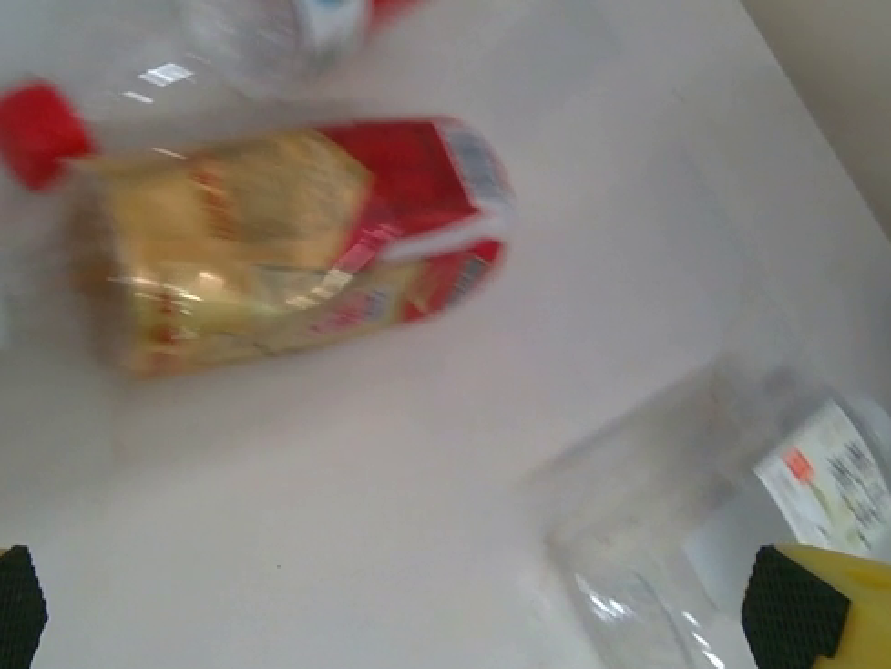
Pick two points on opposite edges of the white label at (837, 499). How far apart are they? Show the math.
Actual span ≈ 5.6 cm
Edges: (795, 435), (871, 550)
Apparent span = √((871 − 795)² + (550 − 435)²) = 138 px
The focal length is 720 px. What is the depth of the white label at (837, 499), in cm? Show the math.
Distance from the camera = focal length × actual span / apparent span = 720 × 5.6 / 138 = 29.2 cm
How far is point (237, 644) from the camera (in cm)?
21.3
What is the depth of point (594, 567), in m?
0.282
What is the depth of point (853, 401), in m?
0.411
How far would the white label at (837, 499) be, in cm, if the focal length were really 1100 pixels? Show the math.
Distance from the camera = focal length × actual span / apparent span = 1100 × 5.6 / 138 = 44.6 cm
